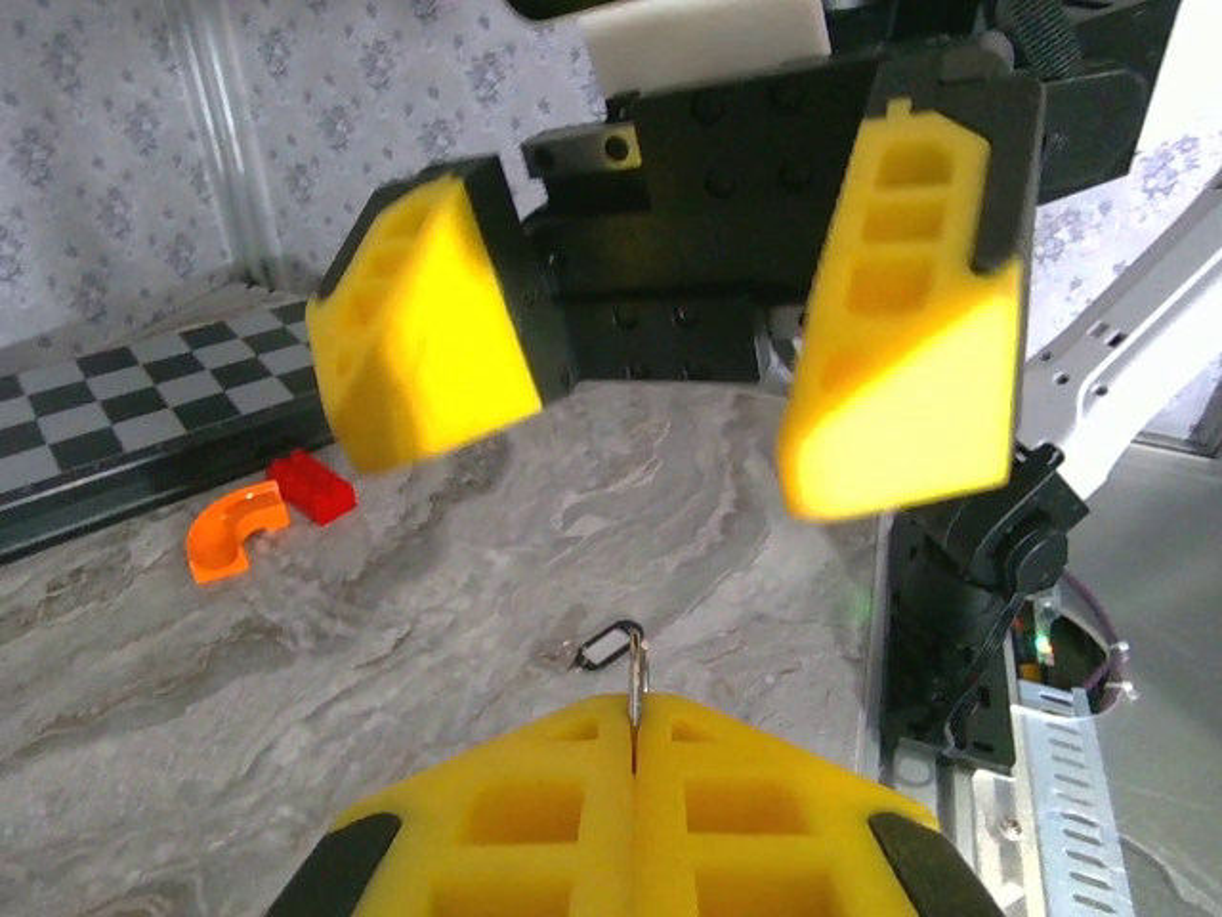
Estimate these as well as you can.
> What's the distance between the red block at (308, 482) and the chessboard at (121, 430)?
around 0.14 metres
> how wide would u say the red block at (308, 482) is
around 0.03 metres
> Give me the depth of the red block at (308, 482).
around 0.53 metres
